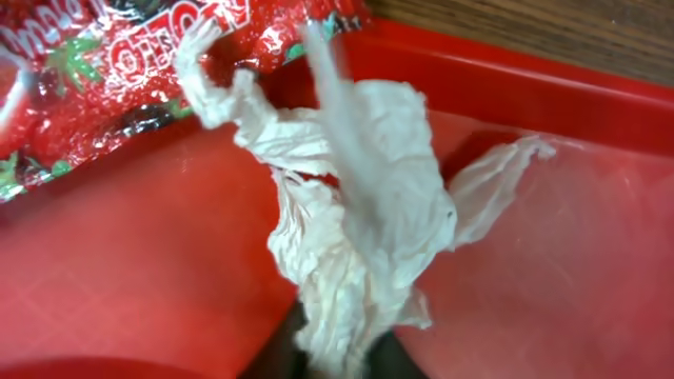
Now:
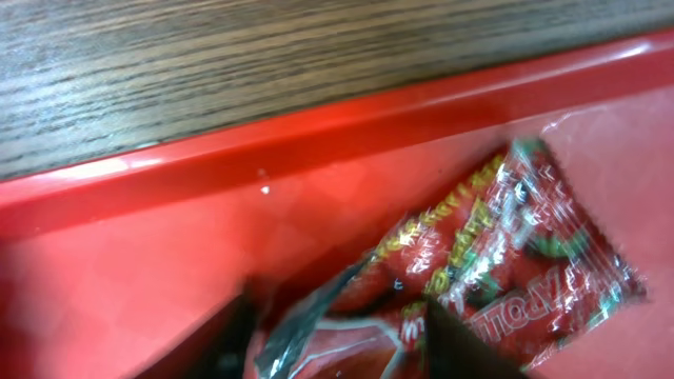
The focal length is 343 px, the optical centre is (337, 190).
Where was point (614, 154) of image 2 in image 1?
[578, 198]
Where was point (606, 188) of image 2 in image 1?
[561, 229]
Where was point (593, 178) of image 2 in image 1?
[553, 214]
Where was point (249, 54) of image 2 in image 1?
out of view
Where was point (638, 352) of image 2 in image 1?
out of view
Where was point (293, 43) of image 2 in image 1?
out of view
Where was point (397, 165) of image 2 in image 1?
hidden
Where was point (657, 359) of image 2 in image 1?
out of view
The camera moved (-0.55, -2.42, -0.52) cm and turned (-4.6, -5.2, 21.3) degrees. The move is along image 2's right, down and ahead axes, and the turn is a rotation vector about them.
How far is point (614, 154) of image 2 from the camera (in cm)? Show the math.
Same point in image 1: (578, 198)
Lens distortion: small
With the camera's turn undone = (578, 198) rotated by (4.6, 5.2, -21.3) degrees = (610, 69)
Disparity in y = 69 - 154 = -85 px
Pixels from centre = 69 - 190 = -121 px
Depth = (focal length * move down - pixels from centre * move ahead) / disparity = (343 * (-2.42) - (-121) * (-0.52)) / (-85) = (-830.06 - 62.92) / (-85) = -892.98 / (-85) = 10.5 cm
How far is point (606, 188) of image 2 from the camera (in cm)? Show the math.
Same point in image 1: (561, 229)
Lens distortion: small
With the camera's turn undone = (561, 229) rotated by (4.6, 5.2, -21.3) degrees = (602, 108)
Disparity in y = 108 - 188 = -80 px
Pixels from centre = 108 - 190 = -82 px
Depth = (focal length * move down - pixels from centre * move ahead) / disparity = (343 * (-2.42) - (-82) * (-0.52)) / (-80) = (-830.06 - 42.64) / (-80) = -872.7 / (-80) = 10.9 cm
